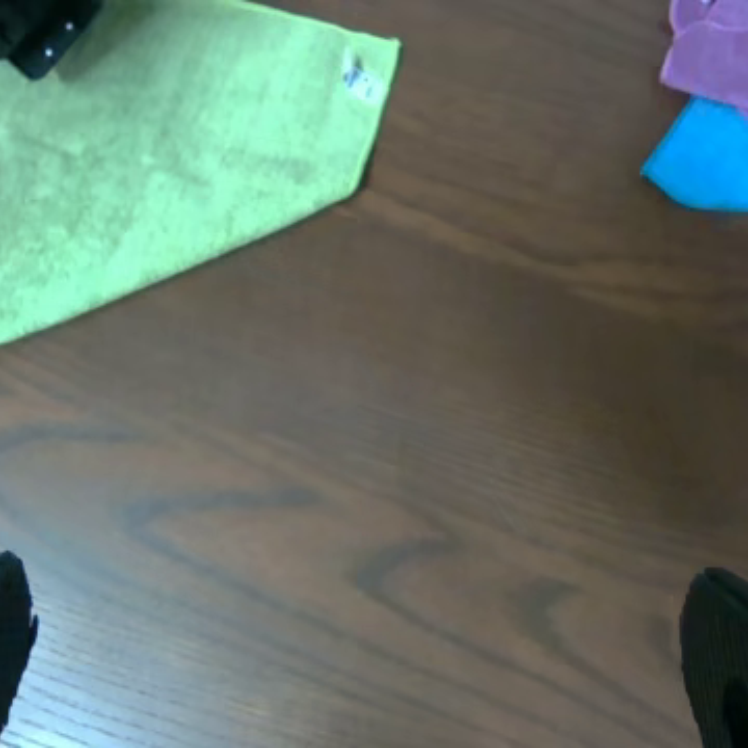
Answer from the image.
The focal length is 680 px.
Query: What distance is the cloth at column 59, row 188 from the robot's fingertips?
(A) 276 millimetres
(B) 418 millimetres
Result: (B) 418 millimetres
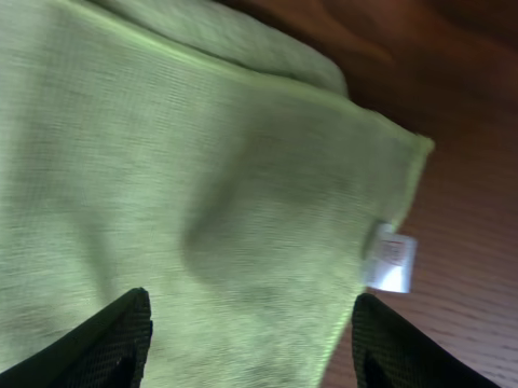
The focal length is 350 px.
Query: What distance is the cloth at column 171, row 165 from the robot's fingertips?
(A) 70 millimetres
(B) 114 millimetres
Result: (A) 70 millimetres
